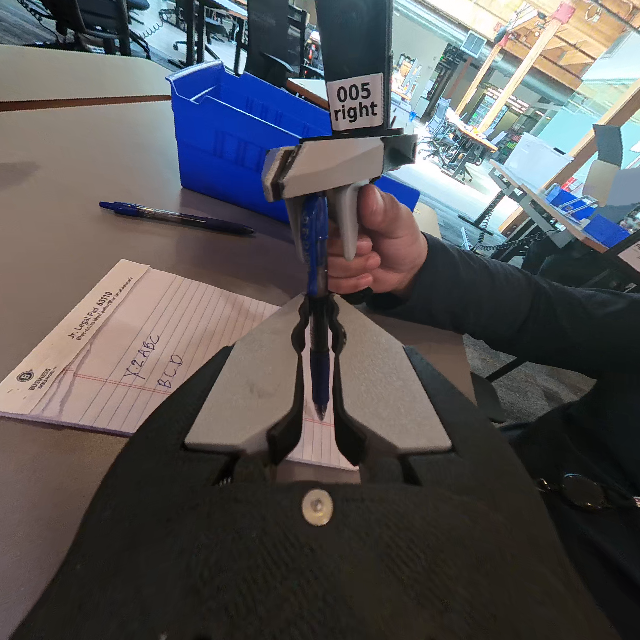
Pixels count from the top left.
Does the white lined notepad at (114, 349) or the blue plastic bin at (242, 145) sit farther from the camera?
the blue plastic bin
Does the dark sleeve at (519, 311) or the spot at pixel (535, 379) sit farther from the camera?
the spot at pixel (535, 379)
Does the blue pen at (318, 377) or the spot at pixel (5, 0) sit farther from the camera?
the spot at pixel (5, 0)
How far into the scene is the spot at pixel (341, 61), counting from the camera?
17.8 cm
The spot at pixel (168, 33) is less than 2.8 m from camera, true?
no
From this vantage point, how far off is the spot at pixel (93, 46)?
254.7 cm
